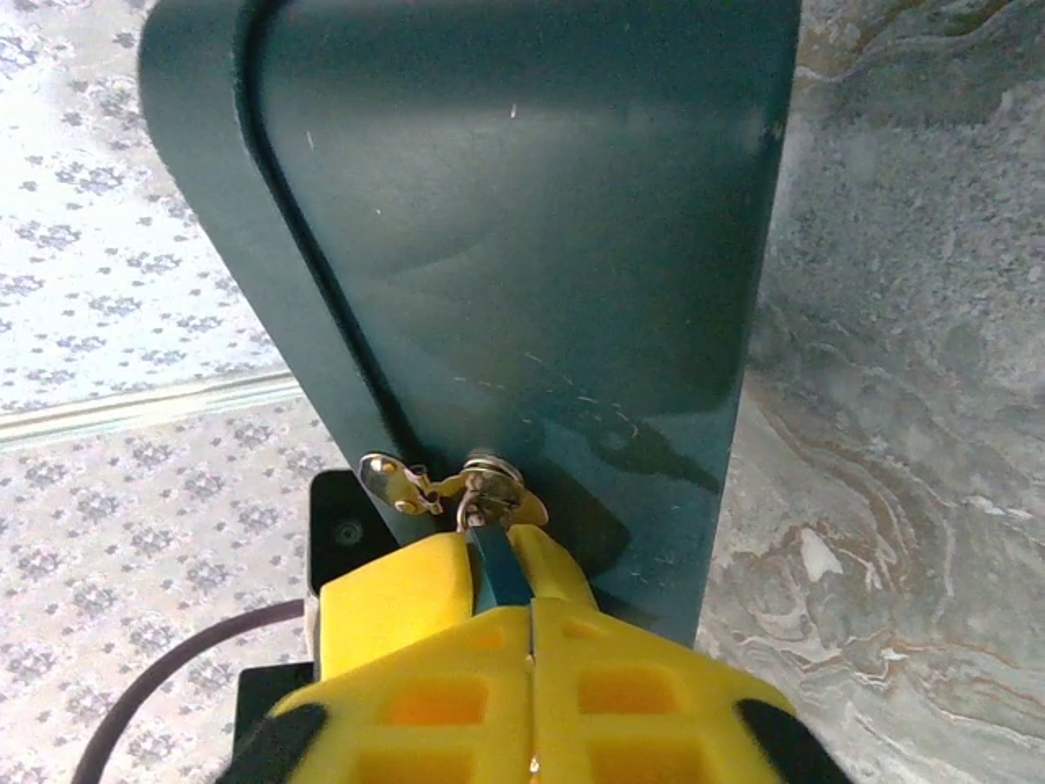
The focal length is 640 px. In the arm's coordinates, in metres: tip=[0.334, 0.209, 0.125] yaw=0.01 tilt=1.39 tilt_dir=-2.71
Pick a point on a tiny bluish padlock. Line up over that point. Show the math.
Tiny bluish padlock: pixel (497, 565)
Going straight down, the gripper lands: right of the picture
Offset right in the picture: about -0.011 m
Offset up in the picture: about 0.000 m
Picture right, in the arm's axes = (cos(yaw), sin(yaw)) = (cos(0.01), sin(0.01)) = (1.000, 0.010)
Picture up, in the arm's axes = (-sin(yaw), cos(yaw)) = (-0.010, 1.000)
Move = offset right * picture right + offset up * picture up = -0.011 * (1.000, 0.010) + 0.000 * (-0.010, 1.000) = (-0.011, 0.000) m
Target = tip + move = (0.334, 0.209) + (-0.011, 0.000) = (0.323, 0.209) m
Distance to move = sqrt((-0.011)^2 + 0.000^2) = 0.011 m
Lined up before the move (within 0.02 m)? 0.011 < 0.02, so yes
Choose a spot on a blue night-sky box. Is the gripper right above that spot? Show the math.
Blue night-sky box: pixel (541, 211)
Going straight down, the gripper lands: right of the picture
Offset right in the picture: about -0.027 m
Offset up in the picture: about 0.052 m
Picture right, in the arm's axes = (cos(yaw), sin(yaw)) = (cos(0.01), sin(0.01)) = (1.000, 0.010)
Picture up, in the arm's axes = (-sin(yaw), cos(yaw)) = (-0.010, 1.000)
Move = offset right * picture right + offset up * picture up = -0.027 * (1.000, 0.010) + 0.052 * (-0.010, 1.000) = (-0.028, 0.052) m
Target = tip + move = (0.334, 0.209) + (-0.028, 0.052) = (0.306, 0.261) m
Distance to move = sqrt((-0.028)^2 + 0.052^2) = 0.059 m
Lined up (within 0.02 m)? 0.059 >= 0.02, so no
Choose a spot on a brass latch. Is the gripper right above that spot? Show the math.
Brass latch: pixel (428, 485)
Going straight down, the gripper lands: right of the picture
Offset right in the picture: about -0.033 m
Offset up in the picture: about -0.007 m
Picture right, in the arm's axes = (cos(yaw), sin(yaw)) = (cos(0.01), sin(0.01)) = (1.000, 0.010)
Picture up, in the arm's axes = (-sin(yaw), cos(yaw)) = (-0.010, 1.000)
Move = offset right * picture right + offset up * picture up = -0.033 * (1.000, 0.010) + (-0.007) * (-0.010, 1.000) = (-0.033, -0.007) m
Target = tip + move = (0.334, 0.209) + (-0.033, -0.007) = (0.301, 0.202) m
Distance to move = sqrt((-0.033)^2 + (-0.007)^2) = 0.034 m
Lined up (within 0.02 m)? 0.034 >= 0.02, so no
